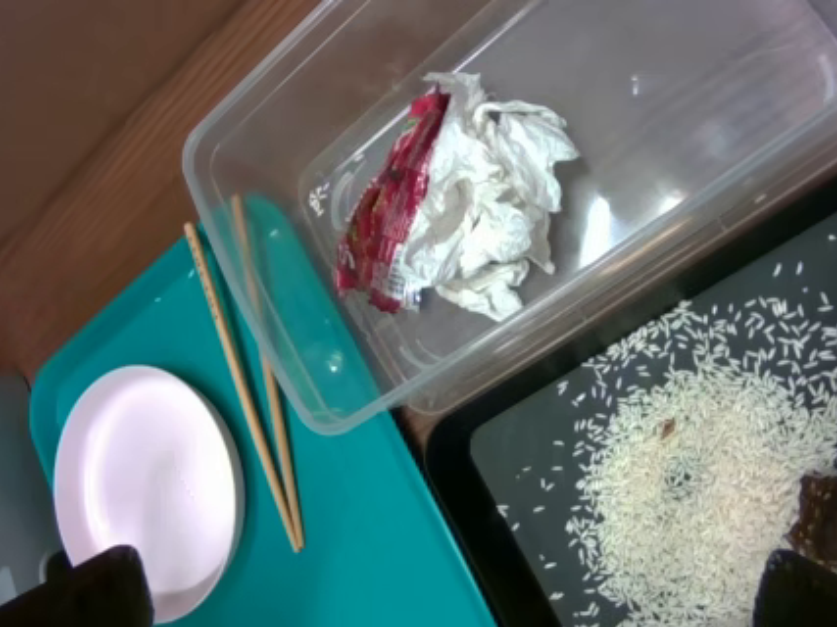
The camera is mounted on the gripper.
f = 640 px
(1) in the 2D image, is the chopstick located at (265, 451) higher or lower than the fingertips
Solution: The chopstick located at (265, 451) is higher in the 2D image.
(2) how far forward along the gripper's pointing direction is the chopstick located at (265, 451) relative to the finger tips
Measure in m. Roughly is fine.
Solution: Something like 0.29 m.
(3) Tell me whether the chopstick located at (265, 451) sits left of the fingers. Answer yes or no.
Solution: yes
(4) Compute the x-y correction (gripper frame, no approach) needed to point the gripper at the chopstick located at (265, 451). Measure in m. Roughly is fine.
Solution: Move the gripper 0.13 m left and 0.17 m down.
